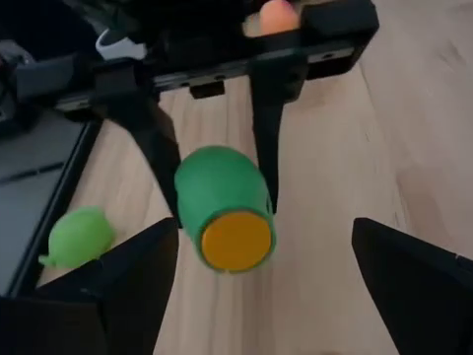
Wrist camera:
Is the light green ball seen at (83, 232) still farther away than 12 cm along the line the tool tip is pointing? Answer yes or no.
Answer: Yes
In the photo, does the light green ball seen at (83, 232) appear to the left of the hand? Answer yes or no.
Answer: Yes
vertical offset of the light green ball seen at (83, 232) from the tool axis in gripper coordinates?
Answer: 10.6 cm down
